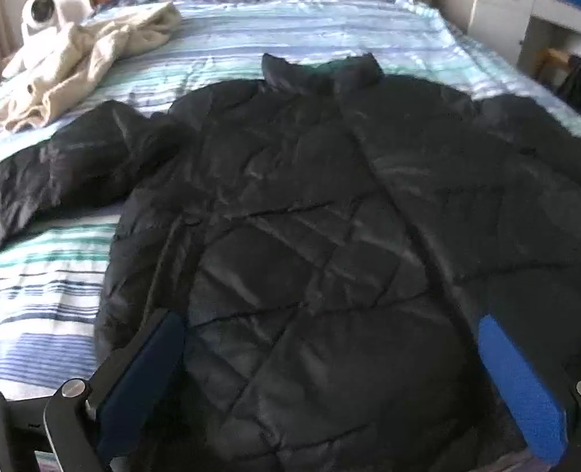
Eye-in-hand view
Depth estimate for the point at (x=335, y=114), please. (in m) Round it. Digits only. 0.46
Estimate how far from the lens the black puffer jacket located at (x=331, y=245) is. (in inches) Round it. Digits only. 11
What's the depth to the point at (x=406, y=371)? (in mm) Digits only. 190
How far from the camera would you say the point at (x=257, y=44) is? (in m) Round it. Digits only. 0.76
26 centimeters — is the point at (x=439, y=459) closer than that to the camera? yes
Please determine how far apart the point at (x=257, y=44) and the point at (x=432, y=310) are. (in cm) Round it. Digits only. 76
